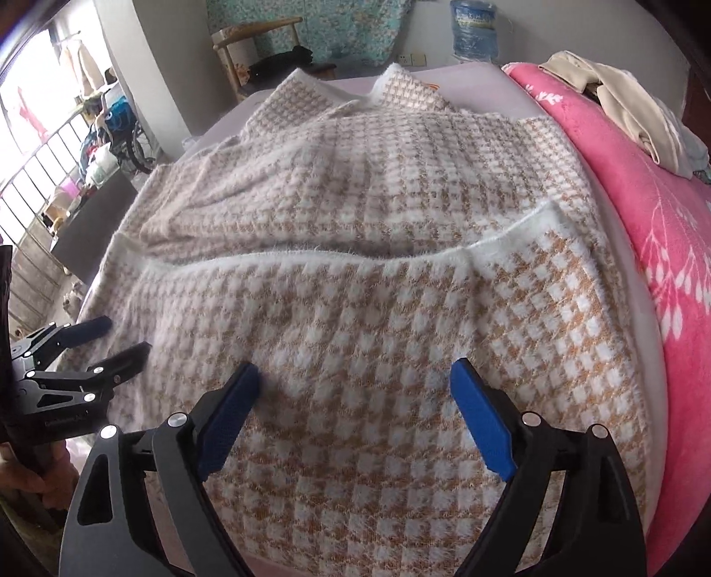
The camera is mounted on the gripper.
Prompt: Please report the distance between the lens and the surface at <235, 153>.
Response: 233 mm

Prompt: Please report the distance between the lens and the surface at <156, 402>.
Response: 114 mm

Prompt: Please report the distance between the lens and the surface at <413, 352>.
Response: 122 mm

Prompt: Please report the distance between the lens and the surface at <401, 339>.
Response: 124 mm

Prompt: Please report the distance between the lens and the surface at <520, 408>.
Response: 99 mm

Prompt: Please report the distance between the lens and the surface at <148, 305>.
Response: 157 mm

